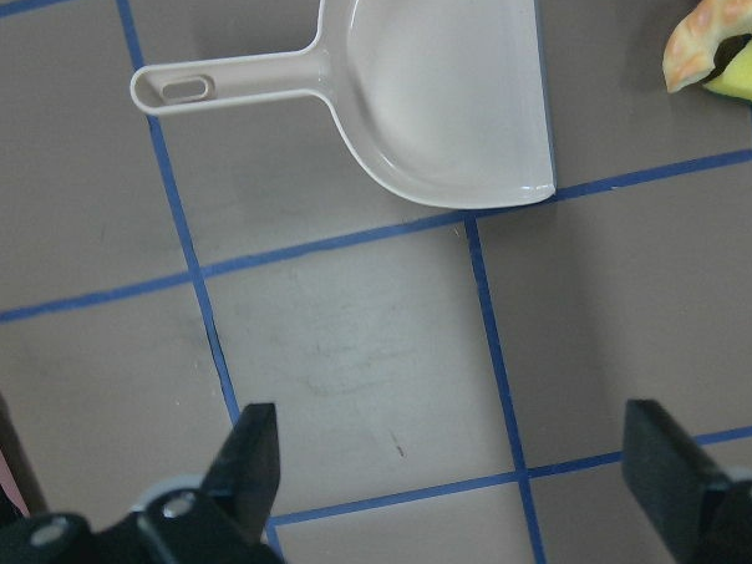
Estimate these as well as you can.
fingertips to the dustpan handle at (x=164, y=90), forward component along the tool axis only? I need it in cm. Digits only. 25.8
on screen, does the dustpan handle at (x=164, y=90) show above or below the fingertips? above
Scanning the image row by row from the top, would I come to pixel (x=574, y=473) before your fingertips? no
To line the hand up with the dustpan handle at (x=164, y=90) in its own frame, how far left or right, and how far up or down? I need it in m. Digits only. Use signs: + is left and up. 0.182, 0.105
